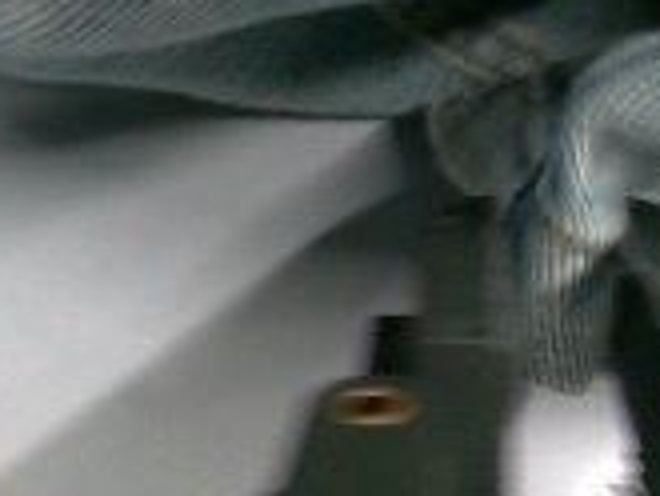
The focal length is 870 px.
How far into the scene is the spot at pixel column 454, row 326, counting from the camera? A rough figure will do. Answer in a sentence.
That's 8 centimeters.
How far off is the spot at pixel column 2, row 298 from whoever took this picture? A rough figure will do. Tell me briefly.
Maybe 12 centimeters.
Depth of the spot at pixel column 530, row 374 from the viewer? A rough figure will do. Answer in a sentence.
I'd estimate 10 centimeters.
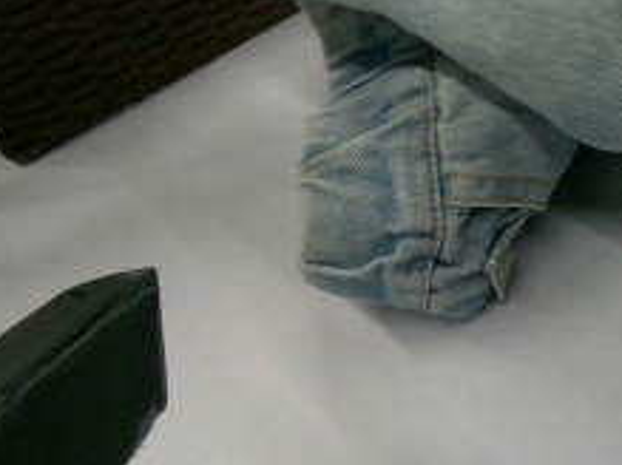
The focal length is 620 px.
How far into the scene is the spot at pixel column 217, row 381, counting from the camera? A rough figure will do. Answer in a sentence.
That's 23 centimeters.
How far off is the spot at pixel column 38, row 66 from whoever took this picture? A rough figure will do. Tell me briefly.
Maybe 39 centimeters.
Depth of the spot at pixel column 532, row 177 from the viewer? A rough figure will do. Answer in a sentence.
I'd estimate 19 centimeters.
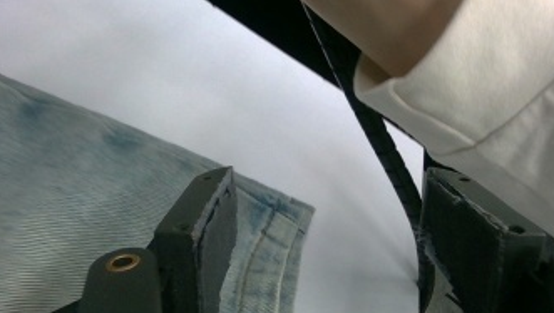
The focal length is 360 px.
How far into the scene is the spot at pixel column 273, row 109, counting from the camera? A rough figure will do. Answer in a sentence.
That's 29 centimeters.
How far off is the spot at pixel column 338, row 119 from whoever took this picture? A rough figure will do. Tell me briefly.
Maybe 33 centimeters.
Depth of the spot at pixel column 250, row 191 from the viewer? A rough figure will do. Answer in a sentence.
I'd estimate 23 centimeters.
